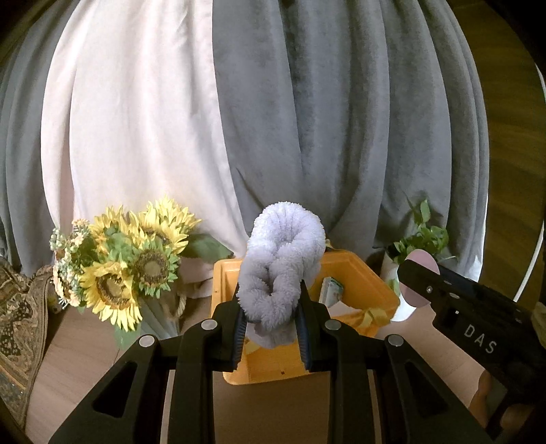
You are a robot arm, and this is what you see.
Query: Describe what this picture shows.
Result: A black gripper holds a fluffy pale object over an orange box on a brown table, with flowers on the left, a green plant on the right and grey and white curtains behind.
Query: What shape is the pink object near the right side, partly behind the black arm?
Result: Round
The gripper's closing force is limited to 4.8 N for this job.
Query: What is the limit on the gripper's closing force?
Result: 4.8 N
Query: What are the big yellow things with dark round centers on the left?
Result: Sunflowers
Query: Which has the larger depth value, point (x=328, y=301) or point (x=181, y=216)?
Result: point (x=328, y=301)
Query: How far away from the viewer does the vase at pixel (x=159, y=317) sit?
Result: about 11.7 inches
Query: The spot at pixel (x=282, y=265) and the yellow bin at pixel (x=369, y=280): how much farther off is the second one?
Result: about 9.8 inches
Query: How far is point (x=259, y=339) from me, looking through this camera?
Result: about 3.9 inches
